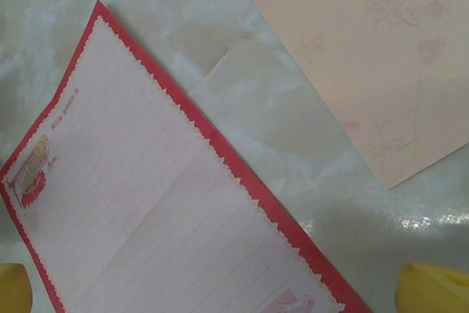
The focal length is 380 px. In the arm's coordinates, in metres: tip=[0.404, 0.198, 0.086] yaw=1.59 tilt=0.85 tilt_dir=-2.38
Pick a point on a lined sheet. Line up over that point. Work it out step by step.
Lined sheet: at (174, 232)
Going straight down, the gripper lands at: (323, 246)
Gap right in the image ~ -0.080 m
Gap up in the image ~ 0.002 m
Image right, in the arm's axes = (cos(yaw), sin(yaw)) = (cos(1.59), sin(1.59)) = (-0.019, 1.000)
Image up, in the arm's axes = (-sin(yaw), cos(yaw)) = (-1.000, -0.019)
Move = gap right * image right + gap up * image up = -0.080 * (-0.019, 1.000) + 0.002 * (-1.000, -0.019) = (0.000, -0.080) m
Target = tip + move = (0.404, 0.198) + (0.000, -0.080) = (0.404, 0.118) m
Length of the move = sqrt(0.000**2 + (-0.080)**2) = 0.080 m
Lined up before moving (within 0.02 m)? 0.080 >= 0.02, so no
